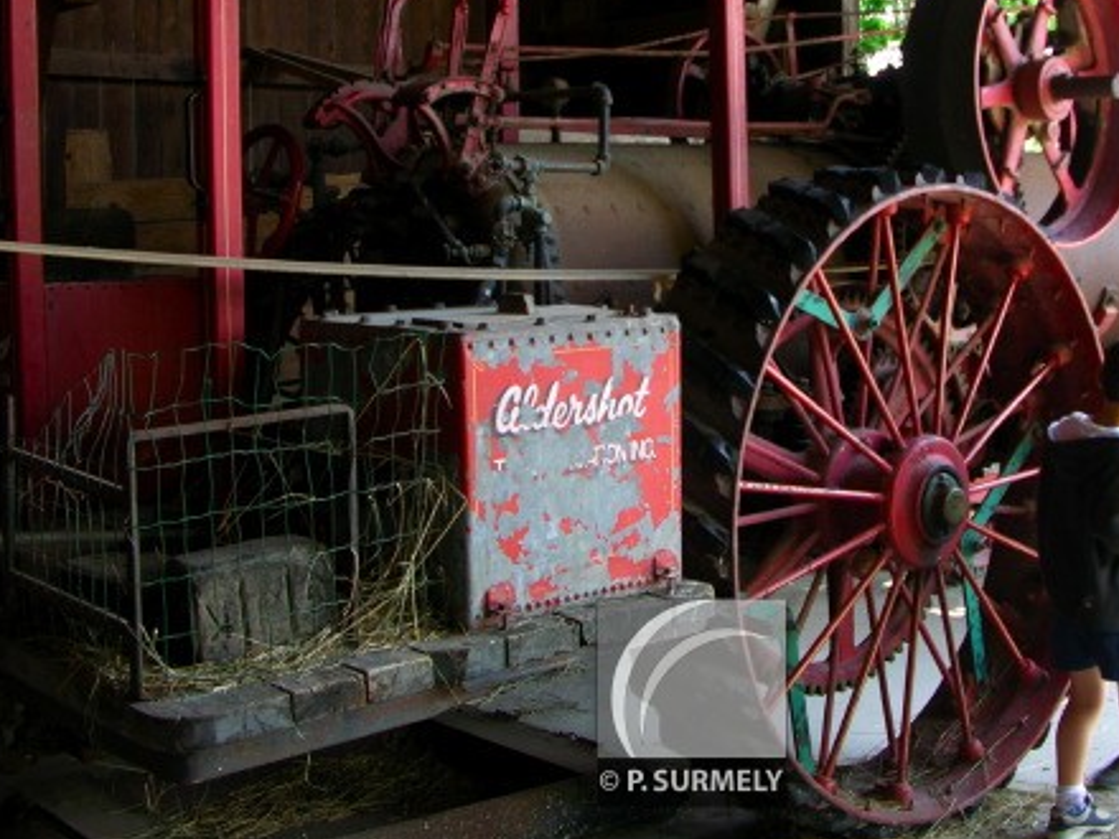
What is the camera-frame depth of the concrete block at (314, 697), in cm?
319.9
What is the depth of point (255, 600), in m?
3.342
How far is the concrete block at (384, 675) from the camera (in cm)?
329.1
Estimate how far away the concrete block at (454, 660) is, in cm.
339.6
